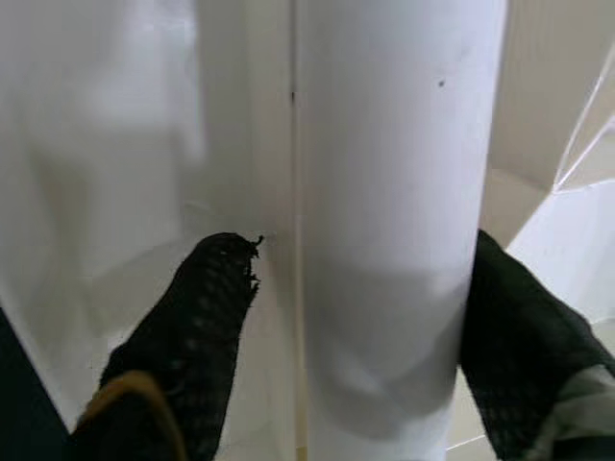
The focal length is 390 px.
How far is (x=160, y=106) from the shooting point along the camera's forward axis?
0.094 metres

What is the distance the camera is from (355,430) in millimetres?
76

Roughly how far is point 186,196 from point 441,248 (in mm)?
72

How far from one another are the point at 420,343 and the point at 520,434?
0.021 meters

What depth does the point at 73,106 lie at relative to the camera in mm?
88

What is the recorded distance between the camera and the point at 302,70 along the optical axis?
63mm

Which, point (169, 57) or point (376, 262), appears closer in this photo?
point (376, 262)

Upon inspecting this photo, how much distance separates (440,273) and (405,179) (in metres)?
0.017

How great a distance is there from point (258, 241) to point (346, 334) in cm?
4.6

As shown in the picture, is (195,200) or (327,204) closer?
(327,204)

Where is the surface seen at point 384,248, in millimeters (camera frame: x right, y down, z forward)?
(12, 3, 63)

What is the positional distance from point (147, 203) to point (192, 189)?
1.3 centimetres

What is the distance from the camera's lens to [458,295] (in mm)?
68

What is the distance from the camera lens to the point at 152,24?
0.086 metres

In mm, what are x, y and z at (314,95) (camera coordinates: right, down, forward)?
(1, -22, 63)

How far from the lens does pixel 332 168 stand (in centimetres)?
6.3

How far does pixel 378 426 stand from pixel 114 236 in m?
0.083

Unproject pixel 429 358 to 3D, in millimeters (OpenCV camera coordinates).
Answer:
(22, 24, 70)

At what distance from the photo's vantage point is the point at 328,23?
0.188ft

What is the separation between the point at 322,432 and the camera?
82 mm

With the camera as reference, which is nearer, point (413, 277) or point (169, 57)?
point (413, 277)
